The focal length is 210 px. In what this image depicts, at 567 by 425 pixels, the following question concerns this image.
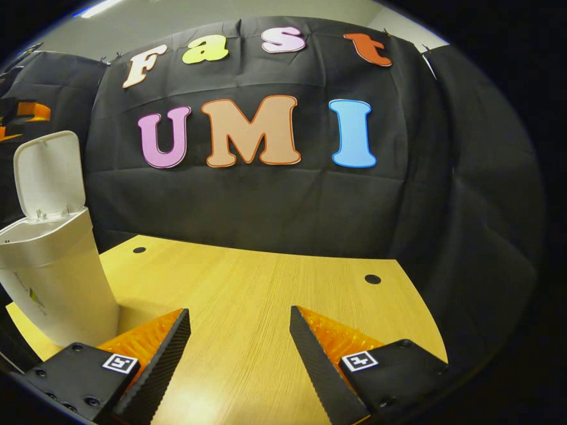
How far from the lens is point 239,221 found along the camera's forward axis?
75.8cm

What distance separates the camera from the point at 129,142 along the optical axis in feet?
2.426

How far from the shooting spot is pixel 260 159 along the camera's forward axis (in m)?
0.707

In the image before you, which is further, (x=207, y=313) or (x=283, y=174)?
(x=283, y=174)

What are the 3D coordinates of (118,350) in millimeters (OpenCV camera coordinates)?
(-77, 77, 57)

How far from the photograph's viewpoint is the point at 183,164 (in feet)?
2.415

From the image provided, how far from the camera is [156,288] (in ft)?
1.459

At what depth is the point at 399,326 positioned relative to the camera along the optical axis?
36.6 cm

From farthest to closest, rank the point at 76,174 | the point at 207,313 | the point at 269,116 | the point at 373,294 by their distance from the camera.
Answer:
the point at 269,116 → the point at 373,294 → the point at 207,313 → the point at 76,174

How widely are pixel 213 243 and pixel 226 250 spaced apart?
0.344ft

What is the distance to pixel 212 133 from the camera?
2.311ft

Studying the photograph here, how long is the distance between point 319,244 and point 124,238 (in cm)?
92.4

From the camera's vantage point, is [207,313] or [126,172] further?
[126,172]

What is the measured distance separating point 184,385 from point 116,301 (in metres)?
0.290

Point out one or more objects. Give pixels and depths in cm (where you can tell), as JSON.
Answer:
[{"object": "bin", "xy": [52, 279]}, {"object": "desk", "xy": [253, 288], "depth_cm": 50.5}, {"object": "lid", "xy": [50, 174]}]

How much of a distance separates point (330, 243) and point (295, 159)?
1.138ft

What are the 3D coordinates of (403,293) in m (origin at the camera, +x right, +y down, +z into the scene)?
(0.361, 0.239, 0.492)

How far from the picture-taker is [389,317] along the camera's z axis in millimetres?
401
